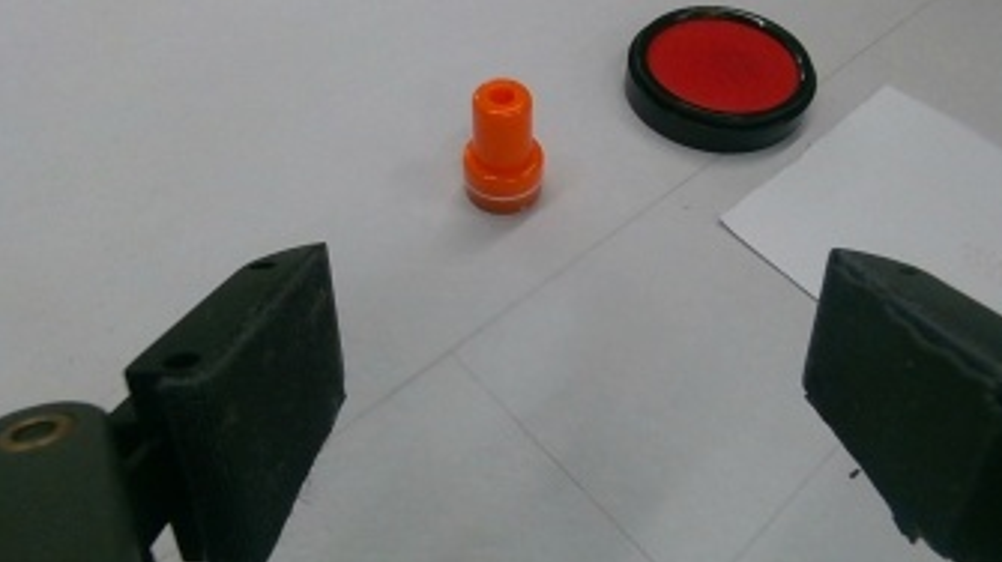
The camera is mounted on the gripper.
How wide must the gripper open to fit around the stamp at (501, 147)? [cm] A rough figure will do. I'd estimate 2 cm.
How long does the stamp at (501, 147) measure from end to end? [cm] A rough figure will do. About 4 cm, I think.
How far does the stamp at (501, 147) lie from the point of view of this shot? [cm] A rough figure will do. About 19 cm.
